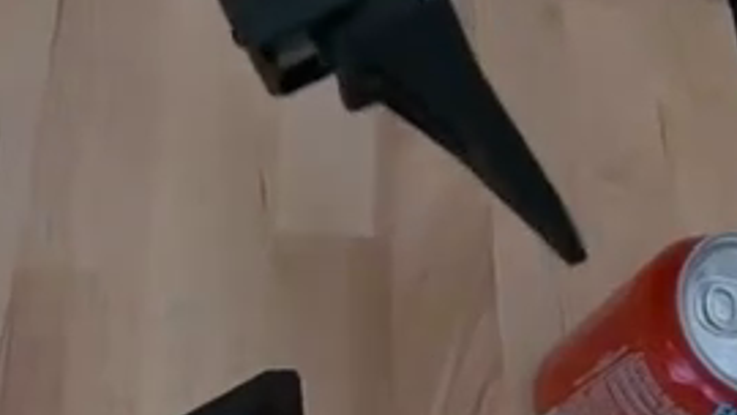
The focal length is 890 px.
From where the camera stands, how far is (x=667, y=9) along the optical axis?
0.46m

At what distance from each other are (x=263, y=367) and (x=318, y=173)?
88mm

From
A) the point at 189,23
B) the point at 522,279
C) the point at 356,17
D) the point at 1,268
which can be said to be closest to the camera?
the point at 356,17

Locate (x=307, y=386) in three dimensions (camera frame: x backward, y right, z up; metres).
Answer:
(-0.347, -0.022, -0.069)

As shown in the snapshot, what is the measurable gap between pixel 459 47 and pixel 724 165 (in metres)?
0.26

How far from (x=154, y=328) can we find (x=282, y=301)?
48 millimetres

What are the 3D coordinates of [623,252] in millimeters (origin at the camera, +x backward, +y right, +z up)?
(-393, 118, -21)

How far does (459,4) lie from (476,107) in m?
0.24

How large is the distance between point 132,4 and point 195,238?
0.11 m

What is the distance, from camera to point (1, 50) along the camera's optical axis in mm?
391

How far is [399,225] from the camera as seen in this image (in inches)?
15.07

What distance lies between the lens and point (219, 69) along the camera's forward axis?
0.40 m

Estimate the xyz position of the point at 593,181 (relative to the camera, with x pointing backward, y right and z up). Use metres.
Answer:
(-0.408, 0.107, 0.012)

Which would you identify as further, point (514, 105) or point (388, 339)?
point (514, 105)

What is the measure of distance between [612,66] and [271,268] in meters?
0.20

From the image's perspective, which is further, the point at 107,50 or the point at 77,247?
the point at 107,50

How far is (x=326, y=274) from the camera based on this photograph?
0.37 m

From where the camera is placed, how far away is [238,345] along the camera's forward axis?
350mm

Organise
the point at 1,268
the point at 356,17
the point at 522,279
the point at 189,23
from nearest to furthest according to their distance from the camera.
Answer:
the point at 356,17
the point at 1,268
the point at 522,279
the point at 189,23

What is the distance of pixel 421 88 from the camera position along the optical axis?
21.3 cm

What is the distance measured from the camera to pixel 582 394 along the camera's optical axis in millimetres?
302

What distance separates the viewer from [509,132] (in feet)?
0.72
